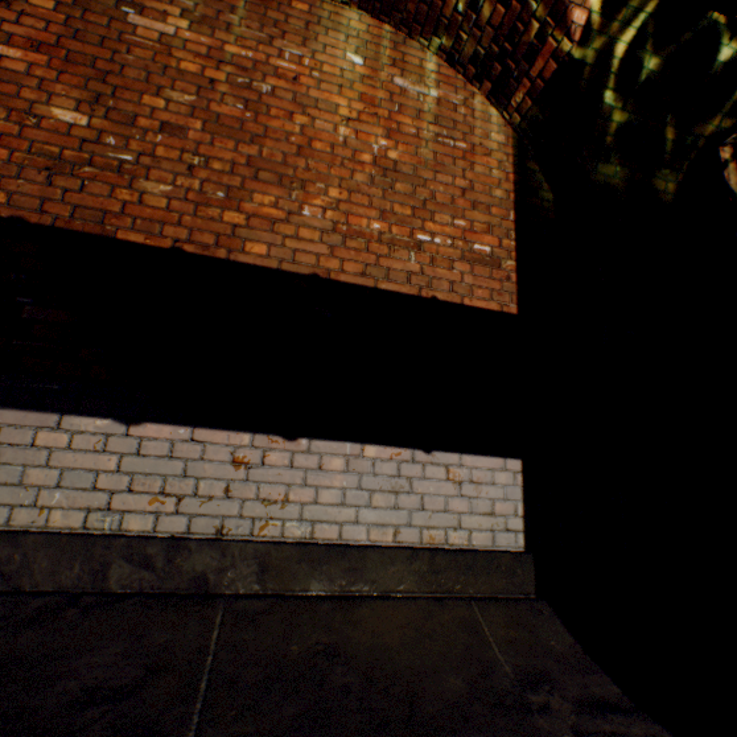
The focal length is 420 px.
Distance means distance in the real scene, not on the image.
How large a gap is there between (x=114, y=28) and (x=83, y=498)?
3.04 meters

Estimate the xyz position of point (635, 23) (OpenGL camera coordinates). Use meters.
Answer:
(1.83, 2.37, -2.80)

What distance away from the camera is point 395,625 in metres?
1.99

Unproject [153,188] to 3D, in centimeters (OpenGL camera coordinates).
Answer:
(-132, 111, -267)

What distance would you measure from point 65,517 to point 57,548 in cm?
17

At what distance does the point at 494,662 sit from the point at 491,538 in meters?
0.76

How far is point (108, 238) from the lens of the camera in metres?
2.53

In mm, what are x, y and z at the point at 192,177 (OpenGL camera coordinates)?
(-1119, 1220, -2748)

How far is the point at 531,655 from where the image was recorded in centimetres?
194

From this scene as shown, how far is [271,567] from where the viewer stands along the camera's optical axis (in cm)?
216

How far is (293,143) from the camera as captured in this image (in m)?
2.99

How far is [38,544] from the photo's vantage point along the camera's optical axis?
1.98 meters

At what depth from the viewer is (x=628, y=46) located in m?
2.86

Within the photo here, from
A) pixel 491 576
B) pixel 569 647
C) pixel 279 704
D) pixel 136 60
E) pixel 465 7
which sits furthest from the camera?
pixel 465 7

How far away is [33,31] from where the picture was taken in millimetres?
2777

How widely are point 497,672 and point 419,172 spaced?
3.13 metres

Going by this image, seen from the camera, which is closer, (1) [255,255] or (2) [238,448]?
(2) [238,448]

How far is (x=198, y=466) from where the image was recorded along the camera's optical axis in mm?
2300

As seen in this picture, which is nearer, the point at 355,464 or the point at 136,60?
the point at 355,464

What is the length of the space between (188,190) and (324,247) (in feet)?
2.97

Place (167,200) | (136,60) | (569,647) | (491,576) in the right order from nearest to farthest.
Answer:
(569,647)
(491,576)
(167,200)
(136,60)

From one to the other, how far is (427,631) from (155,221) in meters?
2.72
